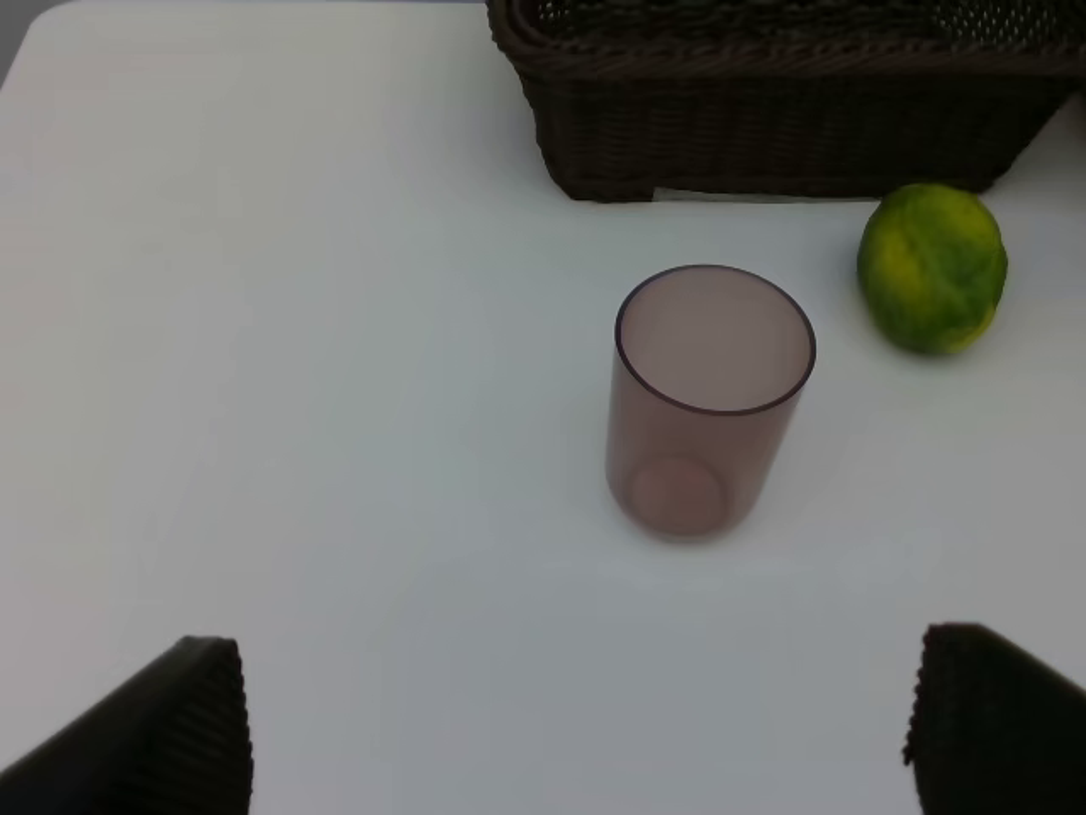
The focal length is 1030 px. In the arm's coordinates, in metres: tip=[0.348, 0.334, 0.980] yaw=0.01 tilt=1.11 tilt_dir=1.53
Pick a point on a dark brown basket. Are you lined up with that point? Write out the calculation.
Dark brown basket: at (767, 97)
Where the gripper would land if lowered straight down: below the image
Offset right in the image ≈ 0.111 m
Offset up in the image ≈ 0.348 m
Image right, in the arm's axes = (cos(yaw), sin(yaw)) = (cos(0.01), sin(0.01)) = (1.000, 0.010)
Image up, in the arm's axes = (-sin(yaw), cos(yaw)) = (-0.010, 1.000)
Move = offset right × image right + offset up × image up = 0.111 × (1.000, 0.010) + 0.348 × (-0.010, 1.000) = (0.108, 0.349) m
New position = tip + move = (0.348, 0.334) + (0.108, 0.349) = (0.456, 0.683) m
Length of the move = √(0.108² + 0.349²) = 0.365 m
Lined up (within 0.02 m)? 0.365 ≥ 0.02, so no
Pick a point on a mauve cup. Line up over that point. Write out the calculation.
Mauve cup: at (715, 347)
Where the gripper would land if lowered straight down: below the image
Offset right in the image ≈ 0.073 m
Offset up in the image ≈ 0.198 m
Image right, in the arm's axes = (cos(yaw), sin(yaw)) = (cos(0.01), sin(0.01)) = (1.000, 0.010)
Image up, in the arm's axes = (-sin(yaw), cos(yaw)) = (-0.010, 1.000)
Move = offset right × image right + offset up × image up = 0.073 × (1.000, 0.010) + 0.198 × (-0.010, 1.000) = (0.071, 0.199) m
New position = tip + move = (0.348, 0.334) + (0.071, 0.199) = (0.419, 0.533) m
Length of the move = √(0.071² + 0.199²) = 0.211 m
Lined up before the move (within 0.02 m)? 0.211 ≥ 0.02, so no
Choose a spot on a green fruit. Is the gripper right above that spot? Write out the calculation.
Green fruit: at (934, 255)
Where the gripper would land if lowered straight down: below the image
Offset right in the image ≈ 0.176 m
Offset up in the image ≈ 0.269 m
Image right, in the arm's axes = (cos(yaw), sin(yaw)) = (cos(0.01), sin(0.01)) = (1.000, 0.010)
Image up, in the arm's axes = (-sin(yaw), cos(yaw)) = (-0.010, 1.000)
Move = offset right × image right + offset up × image up = 0.176 × (1.000, 0.010) + 0.269 × (-0.010, 1.000) = (0.173, 0.271) m
New position = tip + move = (0.348, 0.334) + (0.173, 0.271) = (0.521, 0.605) m
Length of the move = √(0.173² + 0.271²) = 0.322 m
Lined up (within 0.02 m)? 0.322 ≥ 0.02, so no
